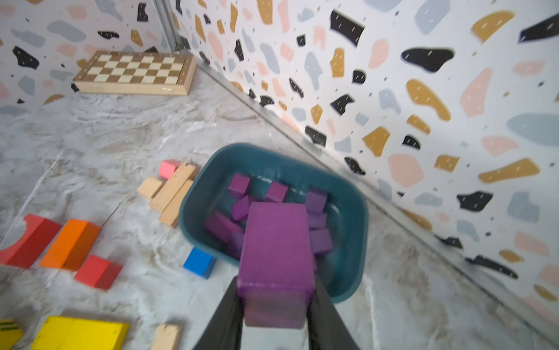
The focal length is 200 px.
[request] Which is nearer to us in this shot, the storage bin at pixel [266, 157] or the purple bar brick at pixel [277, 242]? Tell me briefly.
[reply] That would be the purple bar brick.
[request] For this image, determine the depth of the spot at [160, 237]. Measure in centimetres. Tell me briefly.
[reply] The depth is 30.0 cm.
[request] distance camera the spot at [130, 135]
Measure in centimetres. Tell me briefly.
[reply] It's roughly 39.8 cm from the lens.
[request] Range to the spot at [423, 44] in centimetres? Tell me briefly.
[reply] 22.5 cm, roughly.
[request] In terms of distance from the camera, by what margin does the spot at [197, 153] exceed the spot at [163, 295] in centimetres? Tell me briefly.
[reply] Roughly 12.4 cm.
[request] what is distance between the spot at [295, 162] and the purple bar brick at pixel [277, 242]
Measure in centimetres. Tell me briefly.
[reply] 22.6 cm or so.
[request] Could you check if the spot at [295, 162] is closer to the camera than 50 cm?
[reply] yes
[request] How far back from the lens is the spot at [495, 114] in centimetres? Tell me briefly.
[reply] Maybe 21.5 cm.
